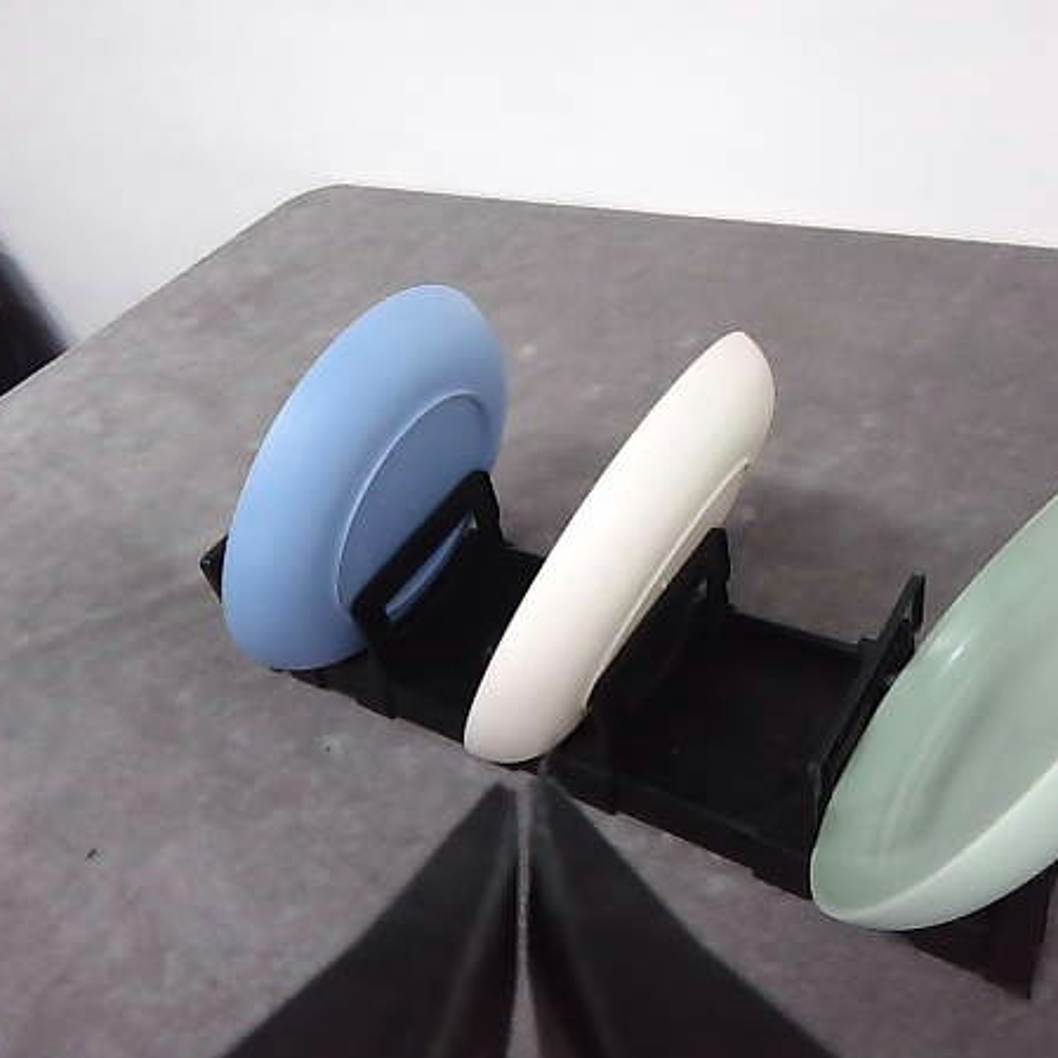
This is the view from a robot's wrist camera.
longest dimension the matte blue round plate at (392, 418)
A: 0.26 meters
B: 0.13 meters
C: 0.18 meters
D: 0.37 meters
C
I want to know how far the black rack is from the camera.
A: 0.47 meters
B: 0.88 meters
A
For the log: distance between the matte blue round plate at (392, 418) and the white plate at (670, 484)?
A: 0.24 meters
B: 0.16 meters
B
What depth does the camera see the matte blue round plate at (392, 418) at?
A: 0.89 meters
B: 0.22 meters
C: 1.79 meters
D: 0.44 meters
D
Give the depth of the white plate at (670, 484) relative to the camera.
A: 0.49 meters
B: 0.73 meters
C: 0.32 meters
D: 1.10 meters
C
